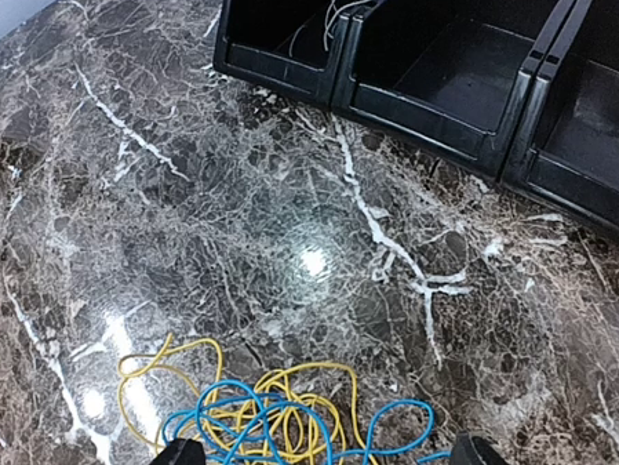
Which direction, left or right, do you sweep the marble to get it closer to the gripper, as the camera sees it? -> right
Would the black three-compartment tray located at [583, 91] be cut away before the middle if you cropped the photo bit by bit from its left side? -> no
Swiping the marble toward the gripper: left or right, from the camera's view? -> right
